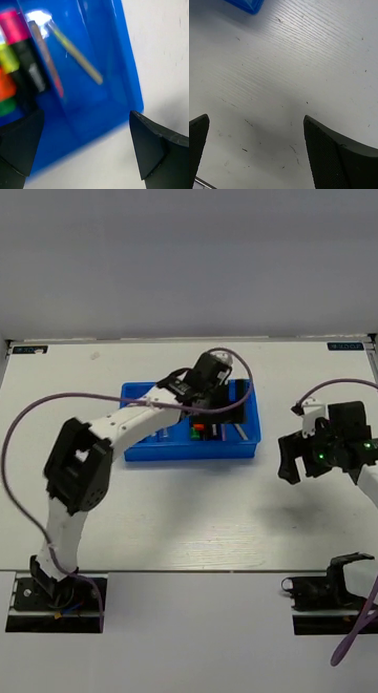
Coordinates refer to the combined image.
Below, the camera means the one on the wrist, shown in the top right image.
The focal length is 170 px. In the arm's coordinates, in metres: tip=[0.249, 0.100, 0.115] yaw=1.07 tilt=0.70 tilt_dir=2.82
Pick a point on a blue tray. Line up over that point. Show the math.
Blue tray: at (243, 1)
Where the gripper would land: (269, 97)
Gap right in the image ≈ -0.025 m
Gap up in the image ≈ 0.116 m
Image right, in the arm's axes = (cos(yaw), sin(yaw)) = (cos(1.07), sin(1.07)) = (0.480, 0.877)
Image up, in the arm's axes = (-sin(yaw), cos(yaw)) = (-0.877, 0.480)
Move = gap right * image right + gap up * image up = -0.025 * (0.480, 0.877) + 0.116 * (-0.877, 0.480) = (-0.114, 0.034) m
Goal = tip + move = (0.249, 0.100) + (-0.114, 0.034) = (0.135, 0.134) m
Length of the move = sqrt((-0.114)^2 + 0.034^2) = 0.119 m
Lined up before the move (within 0.02 m)? 0.119 >= 0.02, so no
